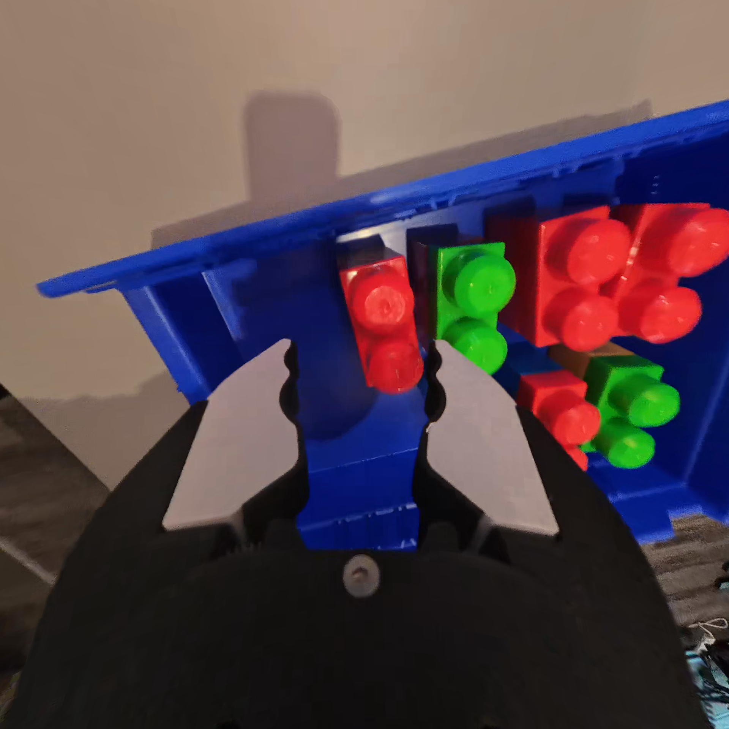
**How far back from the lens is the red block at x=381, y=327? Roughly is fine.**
13 cm

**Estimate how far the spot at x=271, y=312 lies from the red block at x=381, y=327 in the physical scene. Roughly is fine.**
10 cm

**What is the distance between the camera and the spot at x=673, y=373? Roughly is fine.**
19 cm

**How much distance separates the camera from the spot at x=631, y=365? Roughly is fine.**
18 cm

